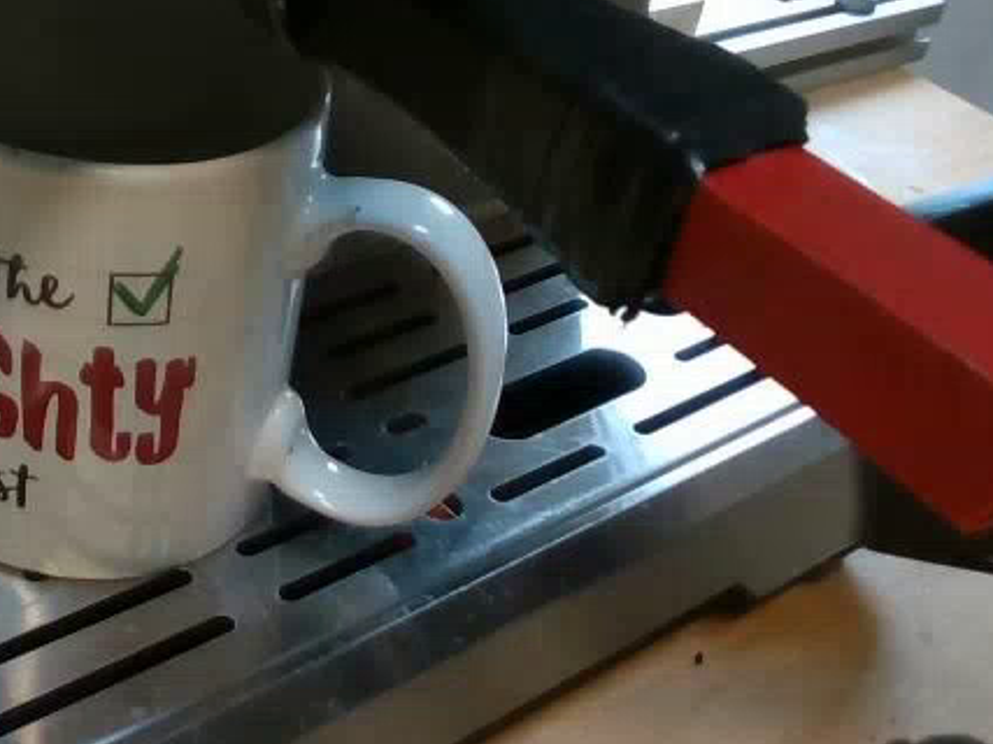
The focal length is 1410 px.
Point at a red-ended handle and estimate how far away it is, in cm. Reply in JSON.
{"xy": [910, 340], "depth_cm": 13.9}
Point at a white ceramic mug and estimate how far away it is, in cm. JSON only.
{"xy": [110, 198], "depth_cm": 22.5}
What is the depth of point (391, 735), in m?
0.295
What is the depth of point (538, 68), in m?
0.163
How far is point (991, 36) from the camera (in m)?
1.332
